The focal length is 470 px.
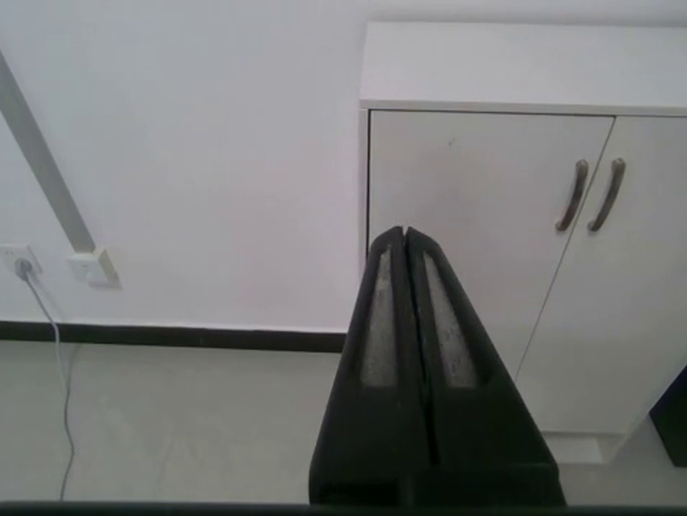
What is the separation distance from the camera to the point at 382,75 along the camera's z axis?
57.5 cm

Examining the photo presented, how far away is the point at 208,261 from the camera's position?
44.90 inches

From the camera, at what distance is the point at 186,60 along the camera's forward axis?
829 millimetres

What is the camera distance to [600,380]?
33.47 inches

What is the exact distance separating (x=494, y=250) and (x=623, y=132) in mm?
216

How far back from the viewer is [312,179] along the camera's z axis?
3.181 feet

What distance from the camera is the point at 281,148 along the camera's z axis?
3.040ft

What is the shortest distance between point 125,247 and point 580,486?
120.9 cm

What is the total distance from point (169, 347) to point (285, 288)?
16.62 inches

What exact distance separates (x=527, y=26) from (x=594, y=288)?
1.396 feet

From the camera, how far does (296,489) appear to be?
3.519 feet

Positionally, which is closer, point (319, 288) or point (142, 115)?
point (142, 115)

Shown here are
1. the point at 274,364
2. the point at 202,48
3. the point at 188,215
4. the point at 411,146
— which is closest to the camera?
the point at 411,146

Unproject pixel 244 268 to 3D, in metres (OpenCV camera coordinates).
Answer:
(-0.239, 0.026, 1.149)

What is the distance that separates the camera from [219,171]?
970 mm

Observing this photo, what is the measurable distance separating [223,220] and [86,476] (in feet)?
2.25

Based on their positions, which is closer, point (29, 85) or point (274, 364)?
point (29, 85)

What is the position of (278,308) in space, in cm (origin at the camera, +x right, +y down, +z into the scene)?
(-16.9, 13.3, 123.8)

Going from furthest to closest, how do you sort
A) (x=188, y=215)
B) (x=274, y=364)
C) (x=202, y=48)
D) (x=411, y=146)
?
(x=274, y=364)
(x=188, y=215)
(x=202, y=48)
(x=411, y=146)

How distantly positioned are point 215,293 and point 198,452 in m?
0.39

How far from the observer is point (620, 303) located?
2.333 feet

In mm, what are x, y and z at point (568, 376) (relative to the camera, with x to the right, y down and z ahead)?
(420, 220, 847)
